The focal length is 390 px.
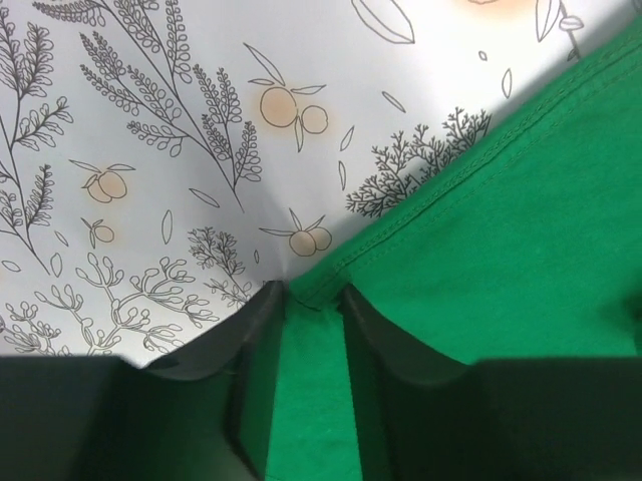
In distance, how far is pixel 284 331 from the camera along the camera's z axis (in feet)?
0.514

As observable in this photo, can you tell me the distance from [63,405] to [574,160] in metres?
0.138

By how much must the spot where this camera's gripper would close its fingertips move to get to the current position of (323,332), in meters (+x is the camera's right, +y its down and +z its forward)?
(0.005, 0.017, 0.007)

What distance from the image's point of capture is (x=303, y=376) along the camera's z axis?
16.9cm

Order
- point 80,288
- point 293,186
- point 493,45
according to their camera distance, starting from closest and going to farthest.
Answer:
point 493,45, point 293,186, point 80,288

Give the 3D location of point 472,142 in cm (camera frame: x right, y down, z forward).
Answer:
(4.9, -3.1, 11.9)

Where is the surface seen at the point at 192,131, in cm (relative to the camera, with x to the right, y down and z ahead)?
(-3.6, -3.4, 11.7)

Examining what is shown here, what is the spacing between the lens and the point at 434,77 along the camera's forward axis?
10.9 centimetres

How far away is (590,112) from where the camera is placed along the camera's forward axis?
11.1cm

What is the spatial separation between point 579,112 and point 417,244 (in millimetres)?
60

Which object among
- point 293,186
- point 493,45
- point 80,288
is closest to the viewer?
point 493,45

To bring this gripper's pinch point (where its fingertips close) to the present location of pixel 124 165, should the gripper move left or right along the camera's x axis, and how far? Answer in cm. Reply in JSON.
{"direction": "left", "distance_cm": 5.8}

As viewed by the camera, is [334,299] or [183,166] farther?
[334,299]

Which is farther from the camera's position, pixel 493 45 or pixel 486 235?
pixel 486 235

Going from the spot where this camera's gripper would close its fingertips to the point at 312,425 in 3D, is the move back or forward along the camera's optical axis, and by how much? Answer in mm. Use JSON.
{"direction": "forward", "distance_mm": 38}

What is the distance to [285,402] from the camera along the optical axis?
0.588 feet

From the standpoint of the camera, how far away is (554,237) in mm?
134

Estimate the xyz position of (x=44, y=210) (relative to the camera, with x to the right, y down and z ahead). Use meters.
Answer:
(-0.091, -0.011, 0.133)

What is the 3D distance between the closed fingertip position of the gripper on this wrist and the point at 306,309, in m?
0.007

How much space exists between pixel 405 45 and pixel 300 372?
0.129 meters

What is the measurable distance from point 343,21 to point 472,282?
9.8cm

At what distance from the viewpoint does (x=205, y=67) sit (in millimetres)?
108

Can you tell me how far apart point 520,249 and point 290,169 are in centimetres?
8.4

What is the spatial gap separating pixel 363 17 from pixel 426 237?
0.231 ft

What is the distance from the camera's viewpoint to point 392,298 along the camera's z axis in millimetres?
148

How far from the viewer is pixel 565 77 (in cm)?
10.6

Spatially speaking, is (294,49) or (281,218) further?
(281,218)
